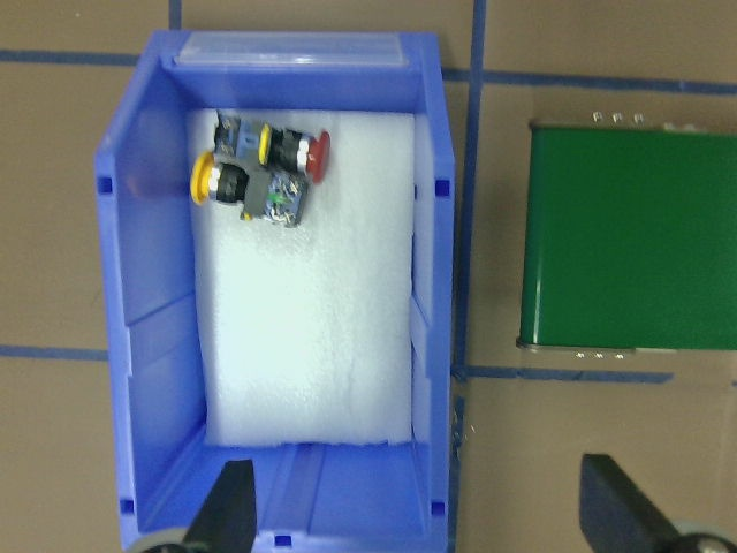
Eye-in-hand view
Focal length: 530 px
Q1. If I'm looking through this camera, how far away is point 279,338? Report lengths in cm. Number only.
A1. 40.3

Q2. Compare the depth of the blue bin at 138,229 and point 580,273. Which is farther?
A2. point 580,273

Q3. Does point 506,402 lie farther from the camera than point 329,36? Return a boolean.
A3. True

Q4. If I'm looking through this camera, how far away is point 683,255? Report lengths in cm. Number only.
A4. 37.3

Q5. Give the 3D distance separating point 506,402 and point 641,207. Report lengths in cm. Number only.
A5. 18.5

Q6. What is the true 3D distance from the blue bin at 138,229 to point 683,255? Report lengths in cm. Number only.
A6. 36.5

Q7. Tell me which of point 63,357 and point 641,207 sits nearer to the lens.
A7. point 641,207

